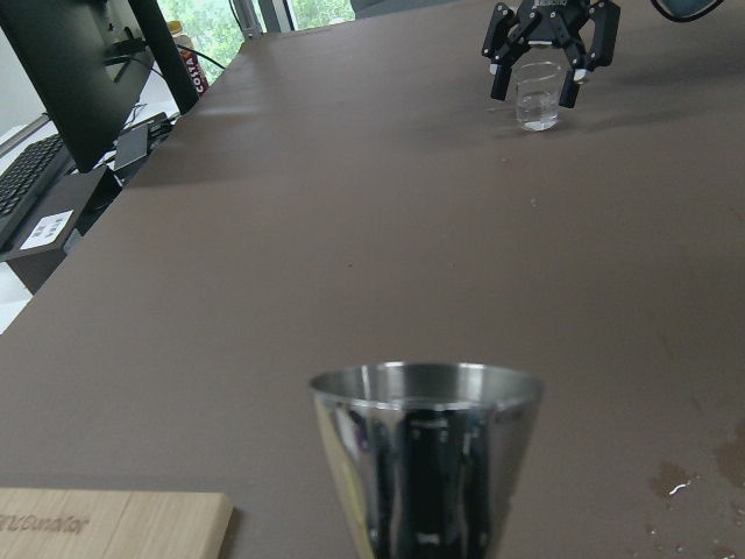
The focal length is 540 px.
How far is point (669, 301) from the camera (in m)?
0.39
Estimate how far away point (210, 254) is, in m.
0.56
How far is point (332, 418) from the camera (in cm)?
13.8
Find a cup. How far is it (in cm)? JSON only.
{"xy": [539, 80], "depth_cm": 59.2}
